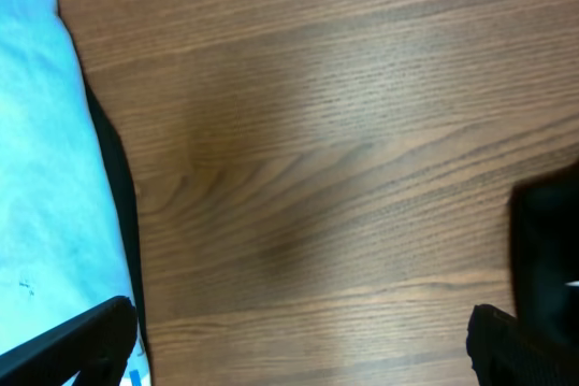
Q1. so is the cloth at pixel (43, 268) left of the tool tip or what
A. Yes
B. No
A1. A.

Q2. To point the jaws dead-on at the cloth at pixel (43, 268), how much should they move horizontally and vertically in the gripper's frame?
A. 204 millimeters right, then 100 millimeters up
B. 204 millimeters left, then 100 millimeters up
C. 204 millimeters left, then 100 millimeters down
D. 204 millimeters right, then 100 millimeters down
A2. C.

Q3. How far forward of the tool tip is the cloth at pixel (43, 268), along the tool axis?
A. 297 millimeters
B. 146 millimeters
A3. B.

